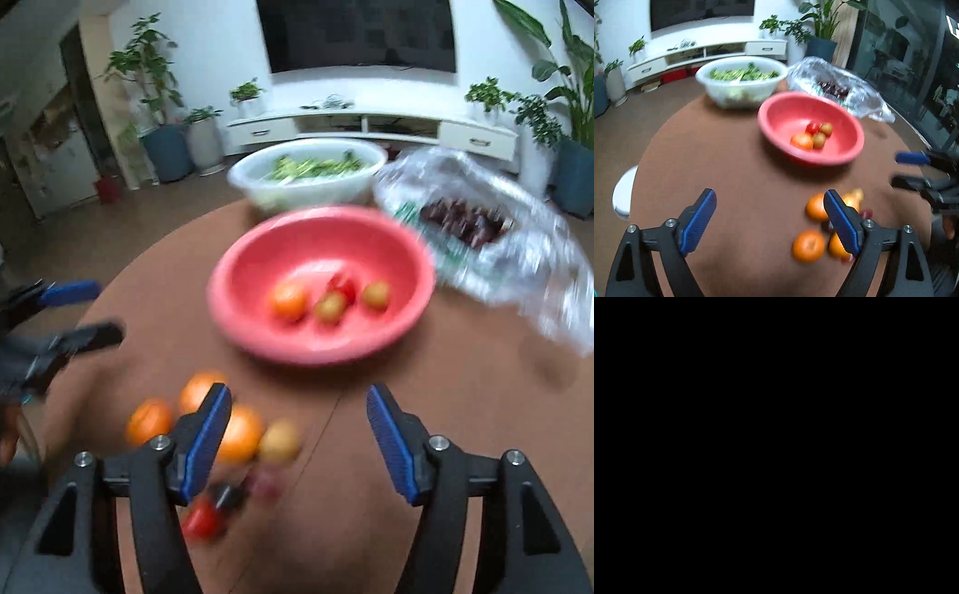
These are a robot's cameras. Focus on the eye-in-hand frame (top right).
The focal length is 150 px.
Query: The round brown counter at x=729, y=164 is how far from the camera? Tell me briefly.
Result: Estimated at 24.8 cm.
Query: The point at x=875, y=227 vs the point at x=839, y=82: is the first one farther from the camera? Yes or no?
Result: No
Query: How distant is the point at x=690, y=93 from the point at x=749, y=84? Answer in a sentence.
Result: I get 142.3 cm.
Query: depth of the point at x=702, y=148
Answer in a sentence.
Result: Its depth is about 26.4 cm.
